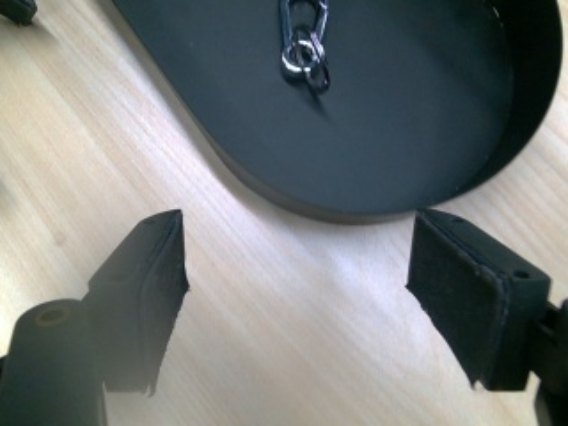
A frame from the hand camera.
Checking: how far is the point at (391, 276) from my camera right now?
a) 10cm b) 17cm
b)

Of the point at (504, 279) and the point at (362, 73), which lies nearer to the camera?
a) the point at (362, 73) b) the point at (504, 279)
b)

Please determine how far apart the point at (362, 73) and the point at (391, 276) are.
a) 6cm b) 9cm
b)

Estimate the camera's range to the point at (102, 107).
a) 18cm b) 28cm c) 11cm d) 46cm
a)

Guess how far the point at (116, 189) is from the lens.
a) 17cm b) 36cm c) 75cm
a)

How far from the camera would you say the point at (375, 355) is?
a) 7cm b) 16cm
b)

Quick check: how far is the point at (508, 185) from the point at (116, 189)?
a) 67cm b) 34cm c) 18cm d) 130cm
c)

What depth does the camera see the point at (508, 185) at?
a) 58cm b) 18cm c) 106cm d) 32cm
b)

